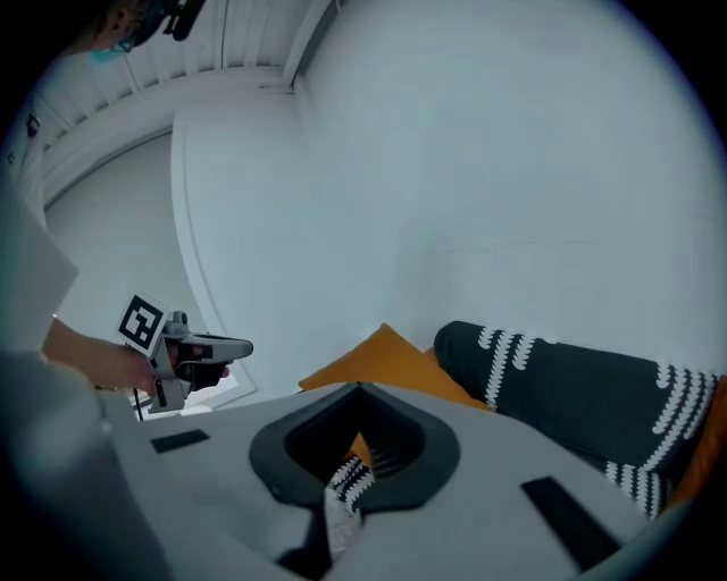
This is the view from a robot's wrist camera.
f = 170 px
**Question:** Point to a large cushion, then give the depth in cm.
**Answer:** <381, 358>, 54 cm

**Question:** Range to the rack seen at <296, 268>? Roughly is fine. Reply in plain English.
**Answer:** I can't answer that: there isn't a rack in the photo.

